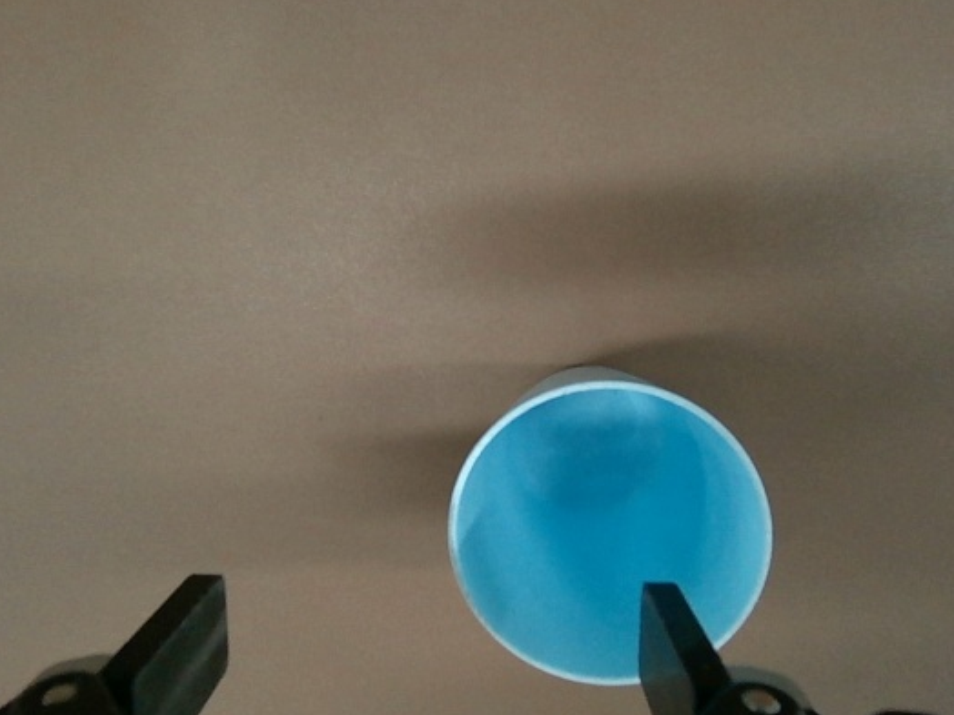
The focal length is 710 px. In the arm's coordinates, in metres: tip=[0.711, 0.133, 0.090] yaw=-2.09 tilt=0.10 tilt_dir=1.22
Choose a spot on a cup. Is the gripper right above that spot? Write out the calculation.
Cup: pixel (608, 486)
Going straight down, the gripper lands at: (476, 494)
Offset right in the image ≈ 0.047 m
Offset up in the image ≈ 0.005 m
Image right, in the arm's axes = (cos(yaw), sin(yaw)) = (cos(-2.09), sin(-2.09)) = (-0.496, -0.868)
Image up, in the arm's axes = (-sin(yaw), cos(yaw)) = (0.868, -0.496)
Move = offset right × image right + offset up × image up = 0.047 × (-0.496, -0.868) + 0.005 × (0.868, -0.496) = (-0.019, -0.043) m
Goal = tip + move = (0.711, 0.133) + (-0.019, -0.043) = (0.692, 0.090) m
Distance to move = √((-0.019)² + (-0.043)²) = 0.047 m
Lined up (within 0.02 m)? 0.047 ≥ 0.02, so no
